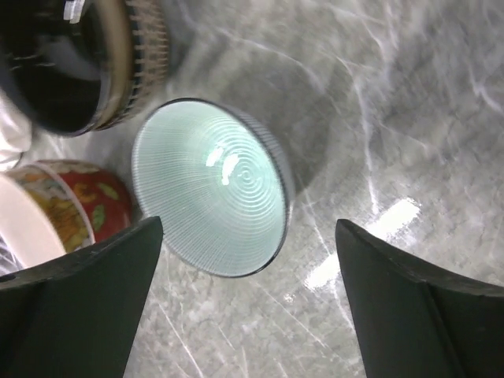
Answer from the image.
The gap between the jaw tips and the pale blue-green patterned bowl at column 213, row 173 is about 9.0 cm.
